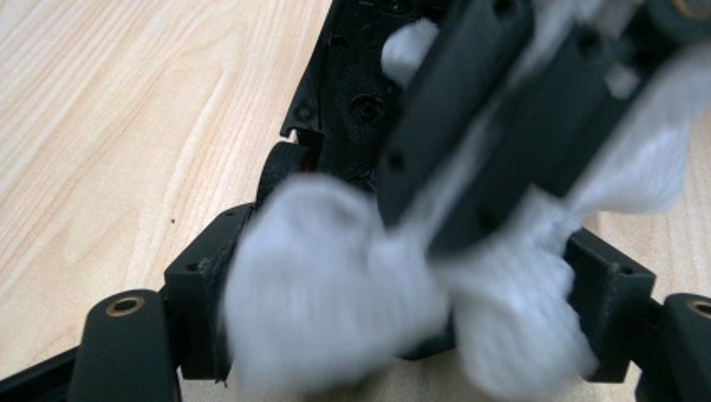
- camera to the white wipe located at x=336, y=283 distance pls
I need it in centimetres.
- Around 6.4cm
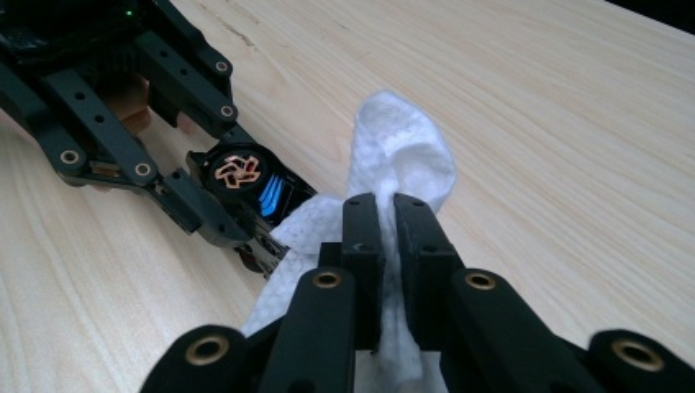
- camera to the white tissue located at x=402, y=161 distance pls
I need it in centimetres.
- Around 14.7cm
